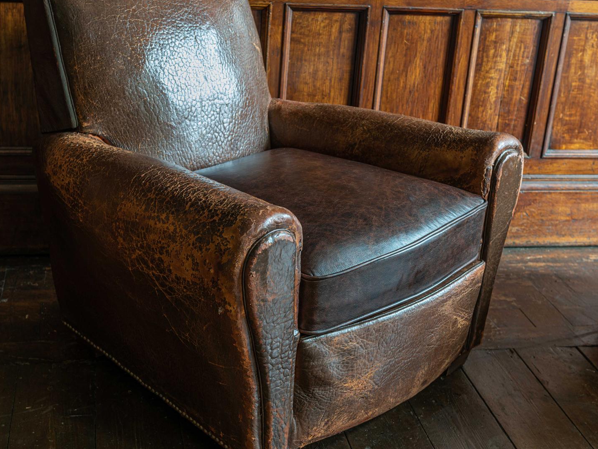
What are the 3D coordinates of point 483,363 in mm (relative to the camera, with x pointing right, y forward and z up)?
(440, 1679, -331)

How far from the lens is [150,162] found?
118 cm

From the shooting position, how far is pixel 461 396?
1.55m

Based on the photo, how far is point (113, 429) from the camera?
1.35 metres

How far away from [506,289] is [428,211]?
33.3 inches

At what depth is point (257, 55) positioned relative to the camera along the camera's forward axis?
68.0 inches

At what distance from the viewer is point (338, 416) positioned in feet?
4.12

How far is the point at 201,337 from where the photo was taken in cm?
110

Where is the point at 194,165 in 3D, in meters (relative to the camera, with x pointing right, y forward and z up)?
(-0.24, 1.57, 0.13)

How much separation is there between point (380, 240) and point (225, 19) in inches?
28.9

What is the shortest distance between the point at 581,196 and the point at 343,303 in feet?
4.89

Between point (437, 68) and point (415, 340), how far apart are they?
110 centimetres

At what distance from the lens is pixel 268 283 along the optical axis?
1029 millimetres

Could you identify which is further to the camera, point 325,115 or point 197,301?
point 325,115

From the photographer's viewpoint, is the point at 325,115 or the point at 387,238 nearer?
the point at 387,238

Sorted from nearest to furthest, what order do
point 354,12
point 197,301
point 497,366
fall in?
point 197,301 → point 497,366 → point 354,12

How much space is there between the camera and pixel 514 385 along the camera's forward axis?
1.60 meters

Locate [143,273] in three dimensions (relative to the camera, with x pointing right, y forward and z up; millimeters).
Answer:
(-259, 1136, -81)

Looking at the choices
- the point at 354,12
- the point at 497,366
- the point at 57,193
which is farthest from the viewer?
the point at 354,12

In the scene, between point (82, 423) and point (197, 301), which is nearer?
point (197, 301)

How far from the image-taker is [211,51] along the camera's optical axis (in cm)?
158

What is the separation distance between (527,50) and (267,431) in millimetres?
1576

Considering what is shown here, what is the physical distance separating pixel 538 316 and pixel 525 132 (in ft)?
2.24
